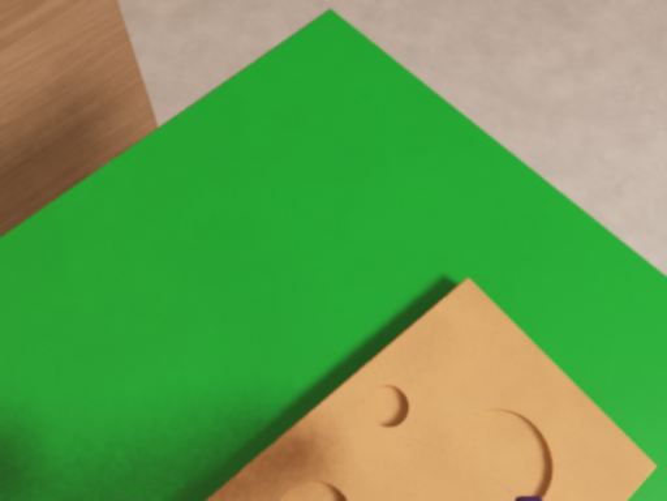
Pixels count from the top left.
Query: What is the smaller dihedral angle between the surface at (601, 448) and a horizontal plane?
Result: 0 degrees.
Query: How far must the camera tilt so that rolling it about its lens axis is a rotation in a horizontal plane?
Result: 25 degrees.
